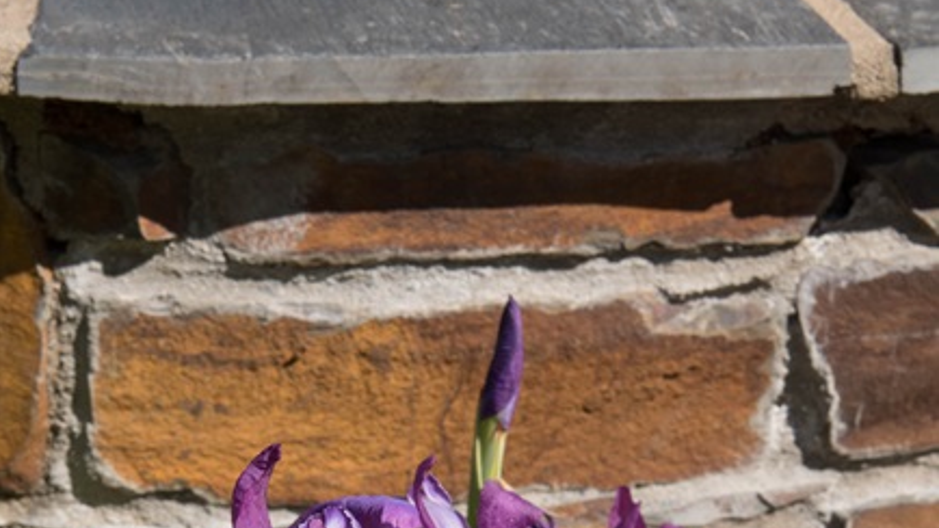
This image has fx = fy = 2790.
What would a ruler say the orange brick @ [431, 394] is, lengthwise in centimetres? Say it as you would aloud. twenty-nine centimetres
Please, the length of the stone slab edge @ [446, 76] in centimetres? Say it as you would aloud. thirty-two centimetres
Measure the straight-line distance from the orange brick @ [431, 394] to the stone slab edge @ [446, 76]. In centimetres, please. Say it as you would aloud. fifteen centimetres
